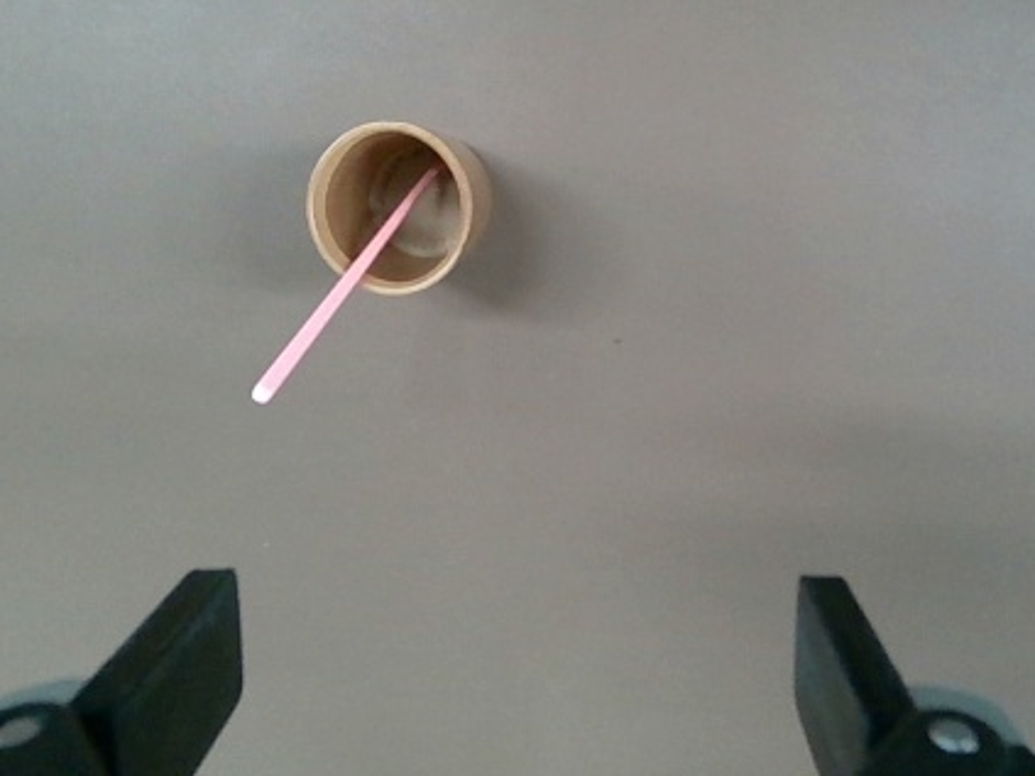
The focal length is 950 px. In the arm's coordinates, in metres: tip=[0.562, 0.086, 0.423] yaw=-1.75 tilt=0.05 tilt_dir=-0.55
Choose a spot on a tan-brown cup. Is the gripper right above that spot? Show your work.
Tan-brown cup: pixel (375, 187)
Spot straight below the gripper: (553, 305)
Gap right in the image ~ -0.104 m
Gap up in the image ~ 0.075 m
Image right, in the arm's axes = (cos(yaw), sin(yaw)) = (cos(-1.75), sin(-1.75)) = (-0.178, -0.984)
Image up, in the arm's axes = (-sin(yaw), cos(yaw)) = (0.984, -0.178)
Move = gap right * image right + gap up * image up = -0.104 * (-0.178, -0.984) + 0.075 * (0.984, -0.178) = (0.092, 0.089) m
Target = tip + move = (0.562, 0.086) + (0.092, 0.089) = (0.654, 0.175) m
Length of the move = sqrt(0.092**2 + 0.089**2) = 0.128 m
Lined up (within 0.02 m)? 0.128 >= 0.02, so no
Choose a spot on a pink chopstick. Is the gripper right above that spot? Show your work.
Pink chopstick: pixel (358, 268)
Spot straight below the gripper: (553, 305)
Gap right in the image ~ -0.092 m
Gap up in the image ~ 0.035 m
Image right, in the arm's axes = (cos(yaw), sin(yaw)) = (cos(-1.75), sin(-1.75)) = (-0.178, -0.984)
Image up, in the arm's axes = (-sin(yaw), cos(yaw)) = (0.984, -0.178)
Move = gap right * image right + gap up * image up = -0.092 * (-0.178, -0.984) + 0.035 * (0.984, -0.178) = (0.051, 0.084) m
Target = tip + move = (0.562, 0.086) + (0.051, 0.084) = (0.613, 0.170) m
Length of the move = sqrt(0.051**2 + 0.084**2) = 0.098 m
Lined up (within 0.02 m)? 0.098 >= 0.02, so no
